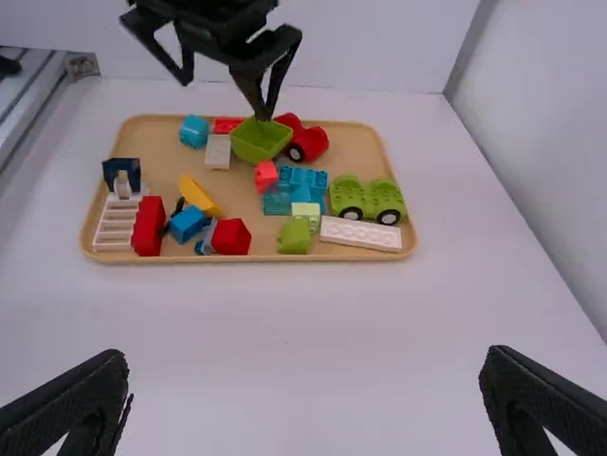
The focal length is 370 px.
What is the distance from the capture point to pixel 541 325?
401mm

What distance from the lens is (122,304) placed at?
0.360 m

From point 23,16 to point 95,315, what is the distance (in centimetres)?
49.1

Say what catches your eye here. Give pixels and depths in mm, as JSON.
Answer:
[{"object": "long white block", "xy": [359, 235], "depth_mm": 433}, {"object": "wooden tray", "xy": [331, 256], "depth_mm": 415}]

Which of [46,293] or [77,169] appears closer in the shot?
[46,293]

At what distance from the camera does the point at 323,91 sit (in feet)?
2.207

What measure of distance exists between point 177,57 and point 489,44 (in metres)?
0.520

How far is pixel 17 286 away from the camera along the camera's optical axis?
36.0 centimetres

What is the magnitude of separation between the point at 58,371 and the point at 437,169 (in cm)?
52.5

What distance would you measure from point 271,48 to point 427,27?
0.471m

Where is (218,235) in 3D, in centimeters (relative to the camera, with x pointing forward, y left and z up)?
(39.6, 9.1, -0.3)

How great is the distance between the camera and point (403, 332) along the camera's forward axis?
14.82 inches

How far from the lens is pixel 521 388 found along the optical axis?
0.078m

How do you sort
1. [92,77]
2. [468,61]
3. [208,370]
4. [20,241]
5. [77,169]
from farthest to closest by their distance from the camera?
[468,61], [92,77], [77,169], [20,241], [208,370]

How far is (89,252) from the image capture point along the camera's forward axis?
1.250ft

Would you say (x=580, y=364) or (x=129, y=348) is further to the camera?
(x=580, y=364)

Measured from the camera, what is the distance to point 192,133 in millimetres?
507

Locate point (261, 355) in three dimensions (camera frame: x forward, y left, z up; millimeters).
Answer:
(343, 40, -114)
